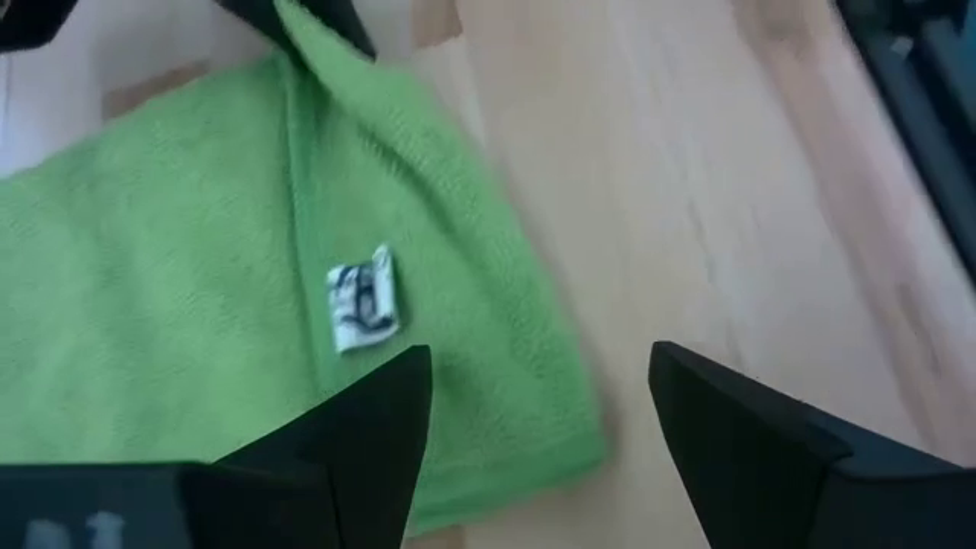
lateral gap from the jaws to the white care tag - left: 45 millimetres
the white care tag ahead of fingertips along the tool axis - 29 millimetres
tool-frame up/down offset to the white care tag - up: 4 millimetres
